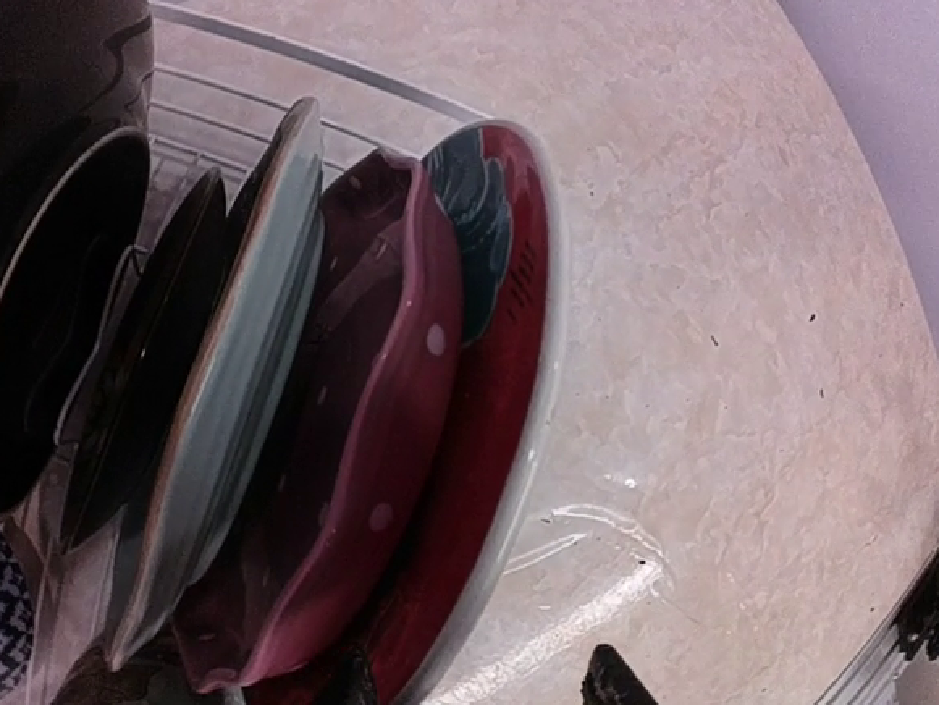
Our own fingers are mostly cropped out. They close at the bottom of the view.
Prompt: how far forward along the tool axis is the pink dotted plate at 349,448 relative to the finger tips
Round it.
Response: Estimated 3 cm.

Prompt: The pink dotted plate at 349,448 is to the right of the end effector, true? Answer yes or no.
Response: No

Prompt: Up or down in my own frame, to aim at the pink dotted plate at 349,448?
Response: It has to go up to point at the pink dotted plate at 349,448.

